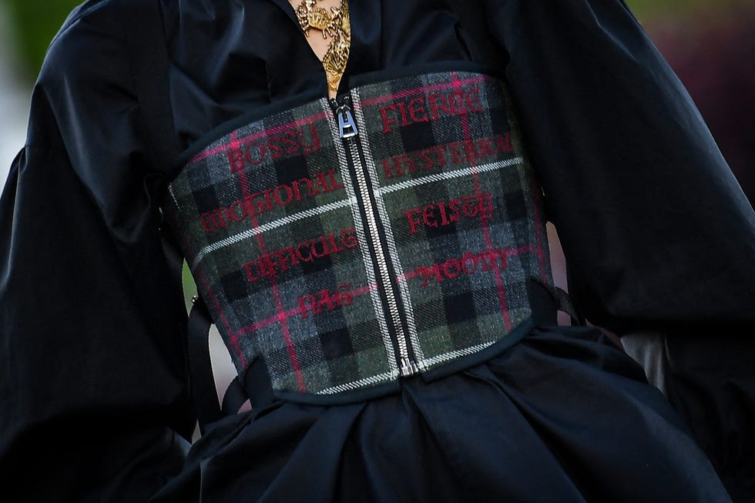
(1) Estimate the real-world distance between the zipper seen at (374, 229) and the black strap loop seen at (201, 367).
A. 38 centimeters B. 18 centimeters
Solution: B.
(2) Measure longest side of the zipper.
A. 15 centimeters B. 22 centimeters
Solution: B.
(3) Could you estimate how far the zipper is from the camera?
A. 75 centimeters B. 210 centimeters C. 353 centimeters D. 125 centimeters
Solution: D.
